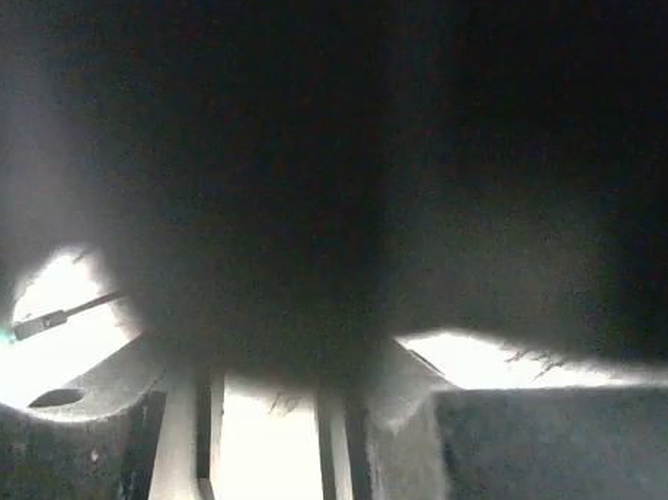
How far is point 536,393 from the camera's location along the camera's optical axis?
0.035 m

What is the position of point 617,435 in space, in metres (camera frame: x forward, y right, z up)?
(0.033, 0.016, -0.010)

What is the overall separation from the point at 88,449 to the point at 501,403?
1.31 inches

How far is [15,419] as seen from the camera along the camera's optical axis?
0.039 meters

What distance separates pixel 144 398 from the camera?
7.2 centimetres

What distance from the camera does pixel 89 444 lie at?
0.154ft

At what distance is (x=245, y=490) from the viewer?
0.281 m

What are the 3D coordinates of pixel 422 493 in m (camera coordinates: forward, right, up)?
(0.041, 0.006, -0.017)

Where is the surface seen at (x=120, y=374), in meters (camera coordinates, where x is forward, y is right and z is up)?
(0.083, -0.031, -0.018)

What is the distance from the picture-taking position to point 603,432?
0.110ft

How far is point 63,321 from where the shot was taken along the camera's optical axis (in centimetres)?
24.3

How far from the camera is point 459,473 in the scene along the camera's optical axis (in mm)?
33

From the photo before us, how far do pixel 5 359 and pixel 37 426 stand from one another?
0.171 m

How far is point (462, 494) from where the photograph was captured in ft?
0.106

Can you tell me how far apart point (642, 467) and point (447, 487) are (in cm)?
1.0
